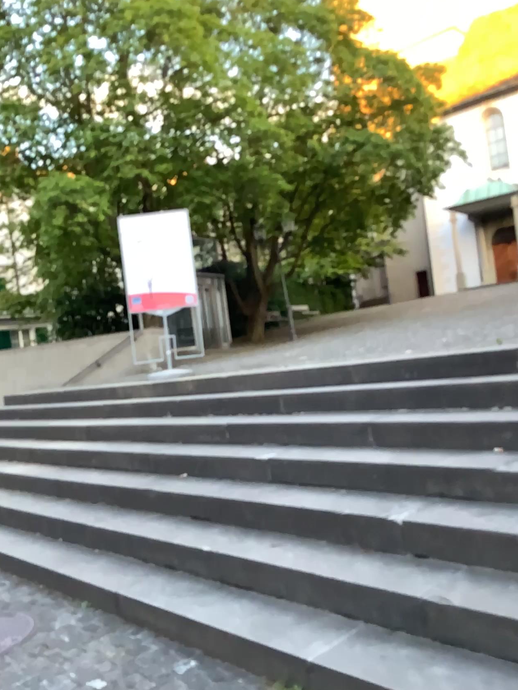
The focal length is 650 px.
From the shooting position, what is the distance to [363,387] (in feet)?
14.0

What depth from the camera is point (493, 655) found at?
213 centimetres

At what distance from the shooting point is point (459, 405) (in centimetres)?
354

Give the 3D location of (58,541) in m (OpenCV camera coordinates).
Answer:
(-1.31, 1.29, 4.28)

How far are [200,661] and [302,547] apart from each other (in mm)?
666

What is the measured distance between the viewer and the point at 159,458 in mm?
4795

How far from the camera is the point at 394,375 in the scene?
4146 mm

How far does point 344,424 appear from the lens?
399cm

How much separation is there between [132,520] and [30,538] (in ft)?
2.96

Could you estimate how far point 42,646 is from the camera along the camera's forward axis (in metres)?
3.04

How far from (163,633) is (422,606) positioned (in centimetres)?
124

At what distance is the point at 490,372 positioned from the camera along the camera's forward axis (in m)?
3.60

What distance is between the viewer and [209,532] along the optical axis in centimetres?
351

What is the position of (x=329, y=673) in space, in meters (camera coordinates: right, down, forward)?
(0.24, 1.12, 2.23)

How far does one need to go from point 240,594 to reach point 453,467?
3.75 ft

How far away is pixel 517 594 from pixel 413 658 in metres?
0.42

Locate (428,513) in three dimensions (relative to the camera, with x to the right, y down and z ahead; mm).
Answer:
(727, 725, 2804)

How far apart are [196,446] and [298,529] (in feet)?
5.50
